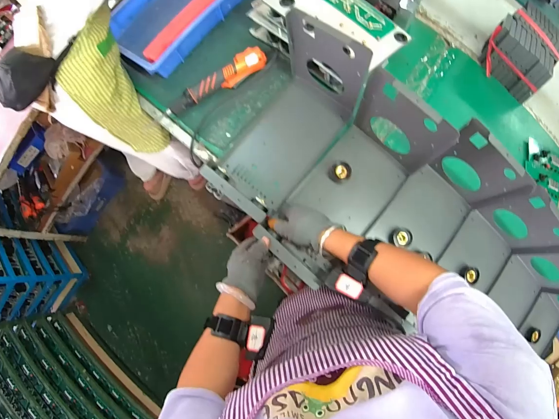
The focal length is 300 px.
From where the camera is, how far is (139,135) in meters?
0.716

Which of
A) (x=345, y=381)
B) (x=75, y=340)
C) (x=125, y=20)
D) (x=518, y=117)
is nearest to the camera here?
(x=345, y=381)

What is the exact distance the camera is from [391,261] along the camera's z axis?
380 millimetres

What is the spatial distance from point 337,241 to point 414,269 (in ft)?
0.404

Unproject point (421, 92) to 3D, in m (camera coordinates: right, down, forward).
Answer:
(0.317, -0.254, 0.568)

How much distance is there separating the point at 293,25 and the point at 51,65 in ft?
1.623

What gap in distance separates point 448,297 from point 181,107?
59.9cm

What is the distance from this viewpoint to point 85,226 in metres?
1.313

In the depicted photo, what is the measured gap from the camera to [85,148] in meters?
1.068

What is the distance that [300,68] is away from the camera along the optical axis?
0.567 meters

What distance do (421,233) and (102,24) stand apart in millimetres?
802

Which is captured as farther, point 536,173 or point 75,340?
point 75,340

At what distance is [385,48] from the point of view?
0.452 metres

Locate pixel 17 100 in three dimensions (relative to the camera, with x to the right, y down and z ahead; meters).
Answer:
(-0.565, -0.235, 0.427)

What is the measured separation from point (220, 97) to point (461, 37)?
2.098 feet

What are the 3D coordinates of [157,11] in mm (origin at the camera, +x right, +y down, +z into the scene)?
(-353, -592, 691)

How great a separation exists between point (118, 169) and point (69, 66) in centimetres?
99.7

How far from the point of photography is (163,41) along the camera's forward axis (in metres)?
0.546

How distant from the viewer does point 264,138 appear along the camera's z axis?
590 millimetres

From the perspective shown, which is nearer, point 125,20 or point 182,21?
point 182,21

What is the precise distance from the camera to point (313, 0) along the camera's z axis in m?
0.469

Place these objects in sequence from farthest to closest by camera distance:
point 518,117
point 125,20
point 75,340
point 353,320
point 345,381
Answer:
point 75,340 > point 125,20 > point 518,117 > point 353,320 > point 345,381
